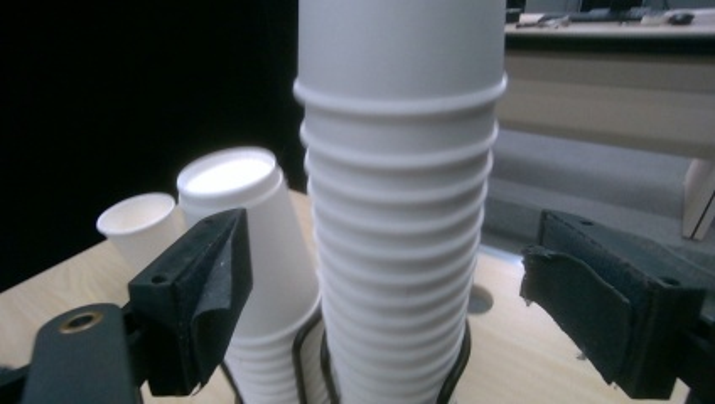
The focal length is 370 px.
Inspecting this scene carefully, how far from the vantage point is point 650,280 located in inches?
2.50

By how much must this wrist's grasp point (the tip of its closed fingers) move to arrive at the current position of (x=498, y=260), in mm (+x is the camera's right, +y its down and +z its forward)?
(175, 65, 360)

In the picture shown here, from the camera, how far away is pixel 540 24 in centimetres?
134.0

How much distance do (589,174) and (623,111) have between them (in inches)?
20.88

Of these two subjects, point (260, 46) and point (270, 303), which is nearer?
point (270, 303)

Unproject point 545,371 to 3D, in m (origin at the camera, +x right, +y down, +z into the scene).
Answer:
(0.179, 0.159, 0.343)

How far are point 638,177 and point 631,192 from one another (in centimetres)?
15.3

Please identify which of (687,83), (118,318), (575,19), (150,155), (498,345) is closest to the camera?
(118,318)

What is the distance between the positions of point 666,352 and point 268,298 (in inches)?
8.10

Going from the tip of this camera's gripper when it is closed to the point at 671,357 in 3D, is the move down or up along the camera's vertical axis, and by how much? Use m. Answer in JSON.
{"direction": "down", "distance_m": 0.020}

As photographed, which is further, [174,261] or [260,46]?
[260,46]

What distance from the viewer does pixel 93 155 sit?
2.754ft

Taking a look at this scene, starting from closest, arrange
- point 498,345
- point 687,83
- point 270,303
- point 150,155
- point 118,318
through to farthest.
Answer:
point 118,318
point 270,303
point 498,345
point 150,155
point 687,83

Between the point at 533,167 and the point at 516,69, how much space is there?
615 mm

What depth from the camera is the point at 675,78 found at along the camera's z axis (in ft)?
3.63

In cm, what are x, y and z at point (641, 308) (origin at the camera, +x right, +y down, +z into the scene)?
(5.1, 1.9, 6.5)

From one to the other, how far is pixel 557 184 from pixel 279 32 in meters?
1.35

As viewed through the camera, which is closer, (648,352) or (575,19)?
(648,352)

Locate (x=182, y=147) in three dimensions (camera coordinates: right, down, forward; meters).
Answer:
(-0.459, -0.149, 0.967)

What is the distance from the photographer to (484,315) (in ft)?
1.32

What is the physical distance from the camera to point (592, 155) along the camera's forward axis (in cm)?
183.8

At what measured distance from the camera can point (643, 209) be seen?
1442 mm

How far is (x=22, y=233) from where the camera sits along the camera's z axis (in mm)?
786

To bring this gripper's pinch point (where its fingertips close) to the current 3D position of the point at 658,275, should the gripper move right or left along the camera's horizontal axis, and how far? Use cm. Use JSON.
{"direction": "right", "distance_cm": 4.5}

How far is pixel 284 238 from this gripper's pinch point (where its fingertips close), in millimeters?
131

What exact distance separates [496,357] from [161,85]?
924 millimetres

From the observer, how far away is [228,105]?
39.70 inches
